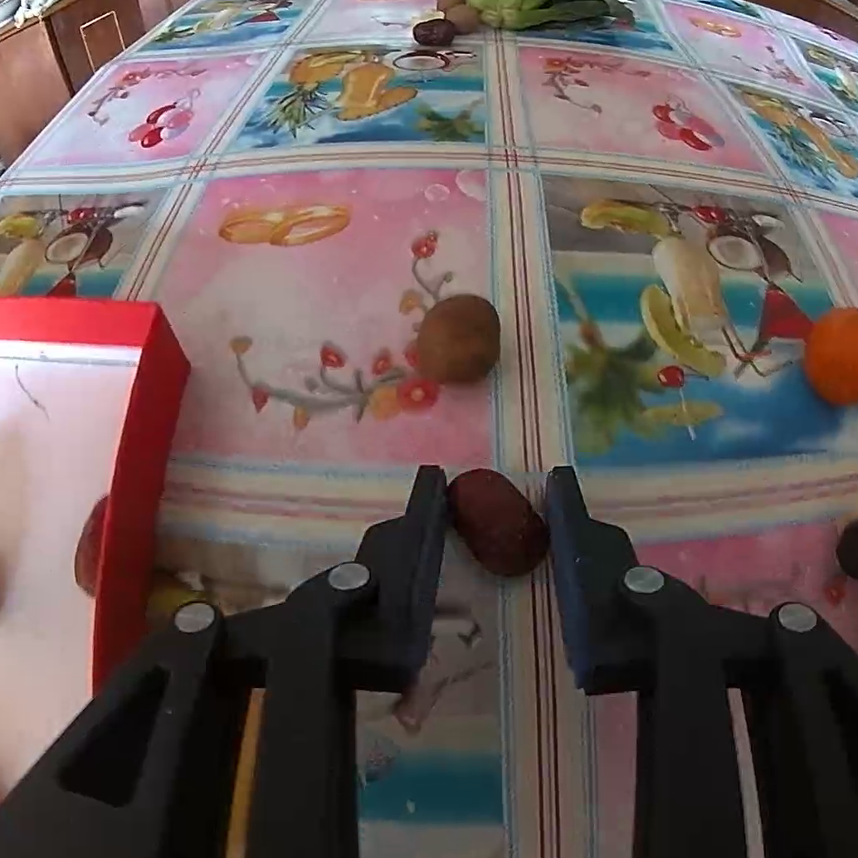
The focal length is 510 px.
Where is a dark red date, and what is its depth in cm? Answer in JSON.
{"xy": [498, 521], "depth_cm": 11.0}
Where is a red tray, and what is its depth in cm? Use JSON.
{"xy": [138, 463], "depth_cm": 10.4}
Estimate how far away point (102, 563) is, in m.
0.080
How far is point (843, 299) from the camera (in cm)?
18.2
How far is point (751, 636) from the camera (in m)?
0.065
